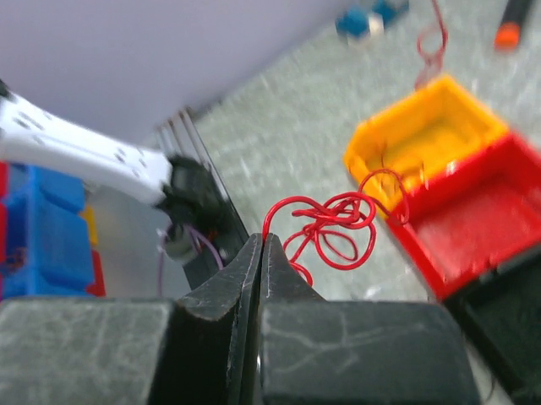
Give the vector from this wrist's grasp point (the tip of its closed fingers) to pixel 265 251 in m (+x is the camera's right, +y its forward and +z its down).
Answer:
(0.001, -0.028, 0.000)

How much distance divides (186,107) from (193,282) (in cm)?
40.8

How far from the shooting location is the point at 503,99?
0.493 metres

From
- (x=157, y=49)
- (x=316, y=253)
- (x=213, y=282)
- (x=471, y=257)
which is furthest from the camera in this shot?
(x=157, y=49)

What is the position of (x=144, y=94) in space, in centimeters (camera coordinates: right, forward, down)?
(-27.5, 68.5, -22.1)

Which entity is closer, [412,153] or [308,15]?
[412,153]

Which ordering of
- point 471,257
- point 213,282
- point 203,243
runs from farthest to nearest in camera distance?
point 203,243 → point 471,257 → point 213,282

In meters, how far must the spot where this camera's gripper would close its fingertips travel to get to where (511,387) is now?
0.340

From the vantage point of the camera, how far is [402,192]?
41.6 centimetres

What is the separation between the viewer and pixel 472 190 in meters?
0.449

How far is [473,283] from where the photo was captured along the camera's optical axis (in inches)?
14.08

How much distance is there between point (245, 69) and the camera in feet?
2.439

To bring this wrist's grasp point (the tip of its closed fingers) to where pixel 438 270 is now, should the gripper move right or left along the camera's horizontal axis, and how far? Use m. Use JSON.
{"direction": "right", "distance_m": 0.194}

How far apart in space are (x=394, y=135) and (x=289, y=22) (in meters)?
0.387

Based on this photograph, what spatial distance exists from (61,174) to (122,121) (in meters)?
0.181

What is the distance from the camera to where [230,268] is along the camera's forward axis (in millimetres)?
102

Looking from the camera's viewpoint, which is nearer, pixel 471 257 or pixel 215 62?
pixel 471 257

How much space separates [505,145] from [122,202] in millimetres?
679

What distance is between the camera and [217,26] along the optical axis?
64.8 cm

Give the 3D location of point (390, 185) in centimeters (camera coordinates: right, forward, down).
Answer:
(17.1, 49.7, -2.3)

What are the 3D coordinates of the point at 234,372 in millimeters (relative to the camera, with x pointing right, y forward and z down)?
(-8, 62, 32)

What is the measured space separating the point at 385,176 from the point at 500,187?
0.151 meters

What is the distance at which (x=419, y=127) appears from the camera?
1.634ft

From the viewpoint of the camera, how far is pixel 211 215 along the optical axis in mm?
549

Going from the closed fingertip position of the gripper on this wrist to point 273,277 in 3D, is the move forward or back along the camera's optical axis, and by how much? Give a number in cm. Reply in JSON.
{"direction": "back", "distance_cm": 5.5}

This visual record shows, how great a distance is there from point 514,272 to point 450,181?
0.409ft

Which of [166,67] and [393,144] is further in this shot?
[166,67]
